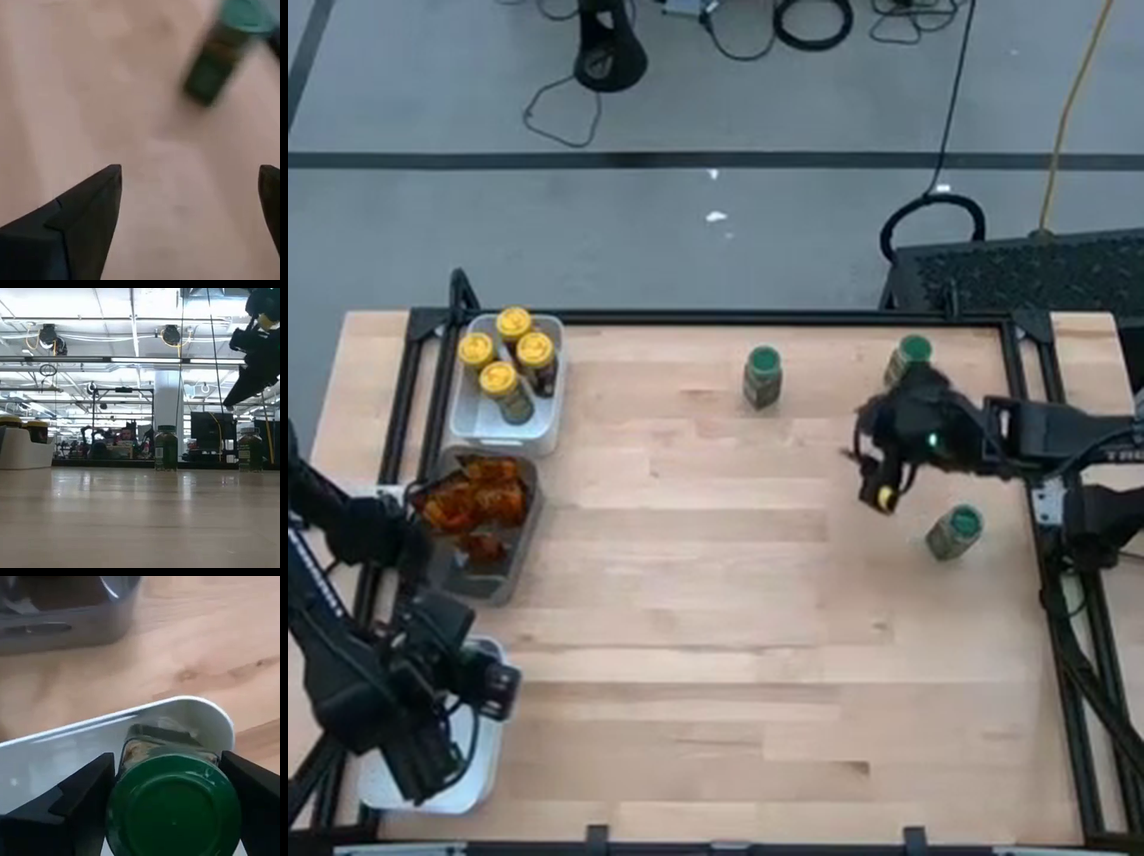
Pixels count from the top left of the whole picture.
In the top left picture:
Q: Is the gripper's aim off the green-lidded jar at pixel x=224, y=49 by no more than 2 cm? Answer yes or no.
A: No
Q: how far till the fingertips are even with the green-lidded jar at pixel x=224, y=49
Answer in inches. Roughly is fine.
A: About 5 in
